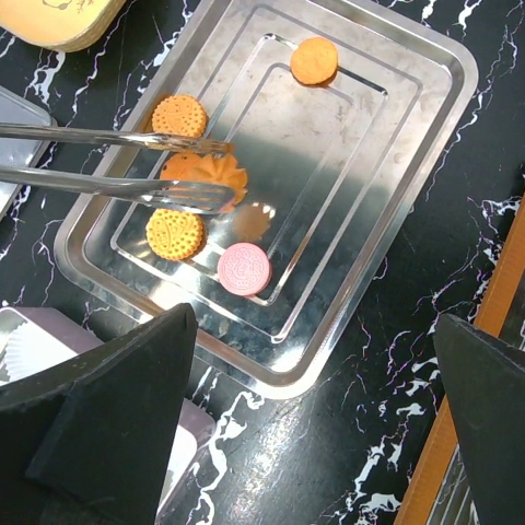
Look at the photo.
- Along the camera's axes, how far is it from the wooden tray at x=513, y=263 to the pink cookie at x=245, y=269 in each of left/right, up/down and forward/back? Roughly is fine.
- 22 centimetres left, then 1 centimetre down, then 2 centimetres forward
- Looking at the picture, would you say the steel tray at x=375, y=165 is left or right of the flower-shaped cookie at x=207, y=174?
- Right
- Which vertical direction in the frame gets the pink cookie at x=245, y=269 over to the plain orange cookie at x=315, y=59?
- Up
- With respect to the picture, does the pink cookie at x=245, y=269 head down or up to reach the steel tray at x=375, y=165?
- Up
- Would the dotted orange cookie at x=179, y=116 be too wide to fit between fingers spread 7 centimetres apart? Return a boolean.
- False
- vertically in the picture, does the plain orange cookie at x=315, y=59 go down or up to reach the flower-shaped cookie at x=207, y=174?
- Down
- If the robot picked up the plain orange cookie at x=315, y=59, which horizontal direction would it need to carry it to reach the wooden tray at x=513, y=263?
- Right
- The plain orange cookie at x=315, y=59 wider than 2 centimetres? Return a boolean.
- True
